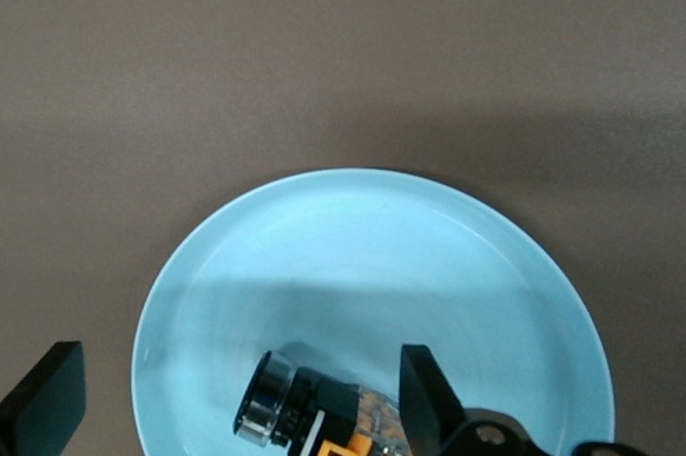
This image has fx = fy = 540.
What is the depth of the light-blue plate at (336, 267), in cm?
21.1
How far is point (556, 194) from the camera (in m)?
0.207
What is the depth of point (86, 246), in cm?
24.5
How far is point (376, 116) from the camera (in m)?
0.217
